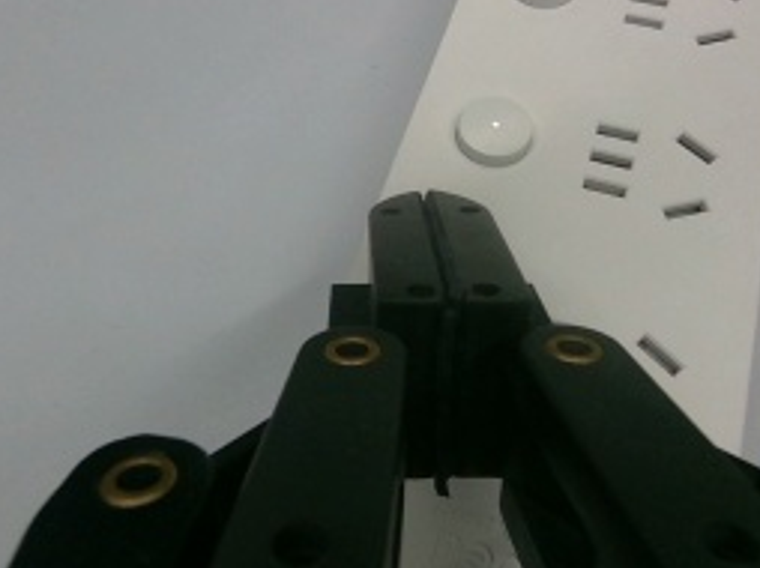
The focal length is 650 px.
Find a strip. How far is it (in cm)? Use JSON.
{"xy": [641, 103], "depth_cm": 13.1}
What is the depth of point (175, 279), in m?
0.155
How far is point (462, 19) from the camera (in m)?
0.145
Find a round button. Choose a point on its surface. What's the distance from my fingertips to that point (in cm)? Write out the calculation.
Where the fingertips would meet: pixel (435, 292), depth ≈ 11.2 cm
Round button: pixel (495, 130), depth ≈ 13.0 cm
Forward = object depth − fingertip depth = 13.0 − 11.2 = 1.8 cm
Right of the fingertips ≈ 1.4 cm
Down from the fingertips ≈ -3.2 cm
Straight-line distance = √(forward² + right² + down²) = √(1.8² + 1.4² + (-3.2)²) = 3.9 cm
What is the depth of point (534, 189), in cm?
12.5
